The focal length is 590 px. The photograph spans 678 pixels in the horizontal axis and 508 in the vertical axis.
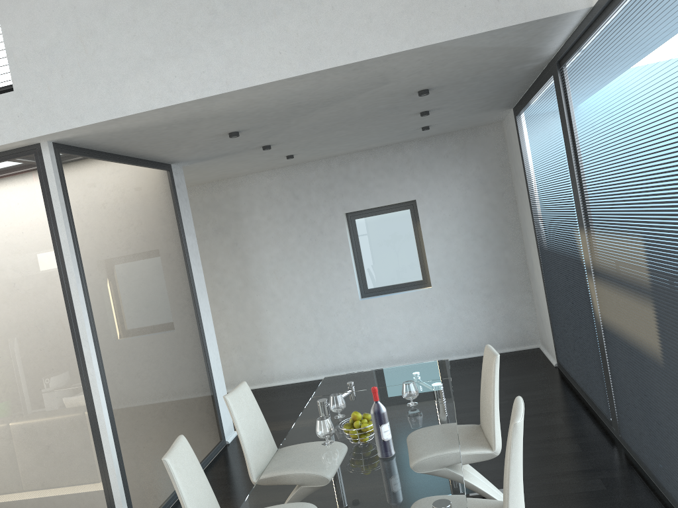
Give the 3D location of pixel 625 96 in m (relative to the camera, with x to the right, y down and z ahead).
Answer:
(1.41, -0.78, 2.88)

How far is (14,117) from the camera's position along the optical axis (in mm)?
3570

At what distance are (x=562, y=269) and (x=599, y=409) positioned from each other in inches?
45.9

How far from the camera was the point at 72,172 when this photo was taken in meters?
3.93

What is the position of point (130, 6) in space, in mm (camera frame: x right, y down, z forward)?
(-1214, -1437, 3411)

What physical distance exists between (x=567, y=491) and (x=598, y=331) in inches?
45.3

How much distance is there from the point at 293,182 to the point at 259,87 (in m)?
3.92

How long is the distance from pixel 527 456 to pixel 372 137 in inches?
137

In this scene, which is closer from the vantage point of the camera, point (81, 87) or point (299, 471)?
point (299, 471)

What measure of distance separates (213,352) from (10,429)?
2.04 metres

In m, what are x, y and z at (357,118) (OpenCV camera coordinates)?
(0.16, -1.14, 4.91)

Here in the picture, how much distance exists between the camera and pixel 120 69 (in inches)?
136

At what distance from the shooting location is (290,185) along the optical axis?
731 centimetres

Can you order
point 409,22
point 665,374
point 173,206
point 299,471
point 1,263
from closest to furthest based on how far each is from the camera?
1. point 299,471
2. point 665,374
3. point 409,22
4. point 1,263
5. point 173,206

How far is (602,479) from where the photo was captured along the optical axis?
3.61 m

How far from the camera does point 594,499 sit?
340 centimetres

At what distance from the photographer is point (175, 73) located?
3397mm

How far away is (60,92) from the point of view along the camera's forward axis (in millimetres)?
3514

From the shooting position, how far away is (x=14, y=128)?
358 cm

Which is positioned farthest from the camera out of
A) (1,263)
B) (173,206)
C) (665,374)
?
(173,206)

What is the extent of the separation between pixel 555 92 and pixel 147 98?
9.13 ft

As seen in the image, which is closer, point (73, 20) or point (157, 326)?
point (73, 20)
